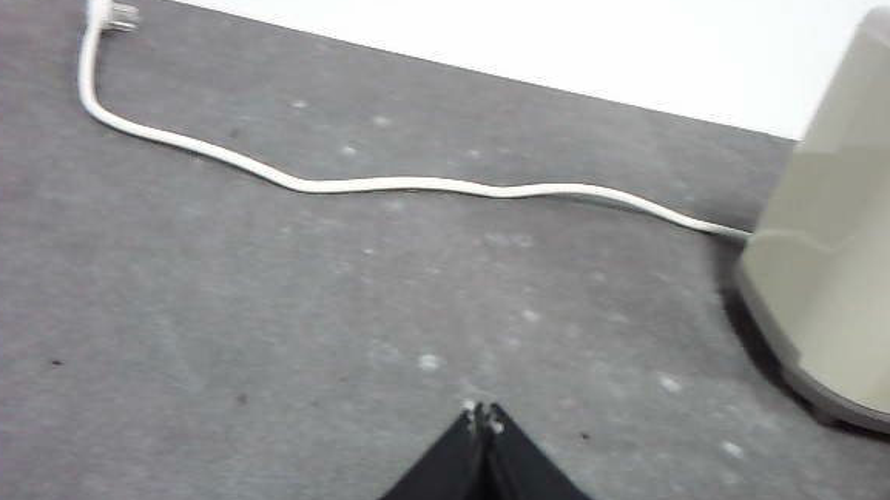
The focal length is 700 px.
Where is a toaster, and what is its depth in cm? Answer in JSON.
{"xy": [881, 239], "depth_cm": 31.2}
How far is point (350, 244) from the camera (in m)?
0.397
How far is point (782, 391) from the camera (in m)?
0.373
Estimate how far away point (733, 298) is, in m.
0.448
